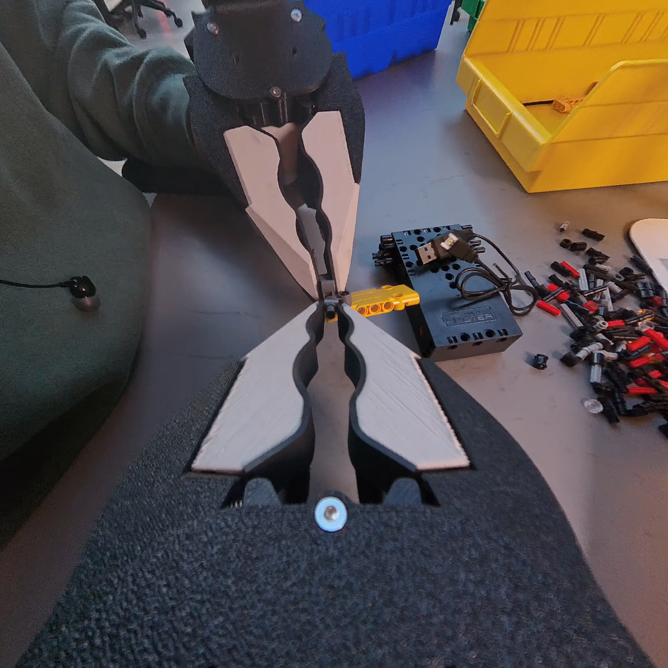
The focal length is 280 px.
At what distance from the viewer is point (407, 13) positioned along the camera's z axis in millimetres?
392

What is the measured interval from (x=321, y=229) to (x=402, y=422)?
13.0 centimetres

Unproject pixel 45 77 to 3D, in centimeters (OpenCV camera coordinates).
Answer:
(-23.4, -20.8, 22.7)

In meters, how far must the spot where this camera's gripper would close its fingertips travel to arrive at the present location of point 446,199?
0.206

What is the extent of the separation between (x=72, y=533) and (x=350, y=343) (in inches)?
7.02

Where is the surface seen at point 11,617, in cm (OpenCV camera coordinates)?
(-14.9, 13.1, 12.9)

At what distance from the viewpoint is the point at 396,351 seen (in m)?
0.100

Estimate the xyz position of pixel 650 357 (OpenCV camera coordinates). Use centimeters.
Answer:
(20.8, 1.5, 18.5)

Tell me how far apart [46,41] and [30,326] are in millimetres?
247

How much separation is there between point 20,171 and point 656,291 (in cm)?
44.1

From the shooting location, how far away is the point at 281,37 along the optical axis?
5.83 inches

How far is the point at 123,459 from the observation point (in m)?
0.163

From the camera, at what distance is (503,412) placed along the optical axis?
6.82 inches

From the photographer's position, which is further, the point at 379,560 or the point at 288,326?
the point at 288,326

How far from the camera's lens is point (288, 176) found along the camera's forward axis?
0.617 feet

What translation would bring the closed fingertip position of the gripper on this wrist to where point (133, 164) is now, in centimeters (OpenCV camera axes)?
(-20.7, -16.0, 13.7)

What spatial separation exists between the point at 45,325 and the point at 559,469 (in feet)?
0.954

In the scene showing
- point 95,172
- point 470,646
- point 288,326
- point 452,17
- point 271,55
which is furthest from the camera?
point 452,17

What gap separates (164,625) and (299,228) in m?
0.155

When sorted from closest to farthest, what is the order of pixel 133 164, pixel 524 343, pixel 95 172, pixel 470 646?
pixel 470 646 → pixel 524 343 → pixel 95 172 → pixel 133 164

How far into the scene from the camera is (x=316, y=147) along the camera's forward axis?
15.4 cm

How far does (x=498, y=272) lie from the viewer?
229 millimetres

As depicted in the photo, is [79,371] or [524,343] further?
[524,343]

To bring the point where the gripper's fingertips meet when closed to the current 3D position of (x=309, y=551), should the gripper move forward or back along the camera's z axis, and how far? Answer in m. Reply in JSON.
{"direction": "back", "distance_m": 0.106}

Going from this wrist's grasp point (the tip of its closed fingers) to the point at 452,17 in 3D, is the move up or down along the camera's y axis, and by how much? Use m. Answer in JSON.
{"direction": "up", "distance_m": 0.603}

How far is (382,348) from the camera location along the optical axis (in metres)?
0.101

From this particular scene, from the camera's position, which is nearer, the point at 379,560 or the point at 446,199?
the point at 379,560
